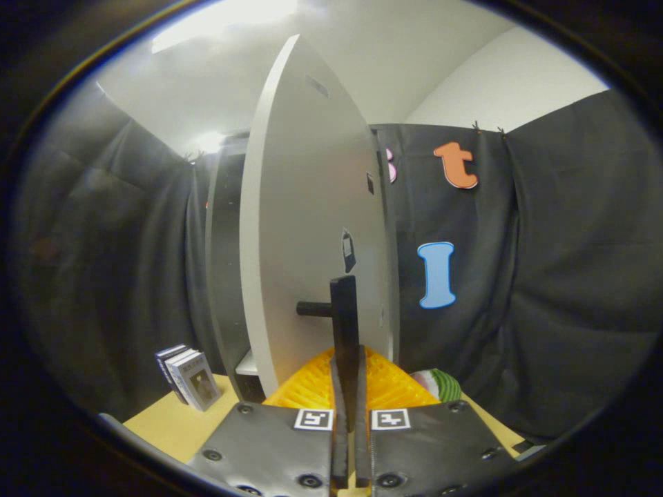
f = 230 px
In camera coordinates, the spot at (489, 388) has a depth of 73.0 cm.
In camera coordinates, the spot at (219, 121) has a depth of 125.6 cm.
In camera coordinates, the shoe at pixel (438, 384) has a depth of 48.2 cm.
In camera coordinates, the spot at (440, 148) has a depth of 83.9 cm.
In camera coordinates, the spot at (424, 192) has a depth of 84.9 cm.
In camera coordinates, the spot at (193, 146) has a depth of 106.9 cm.
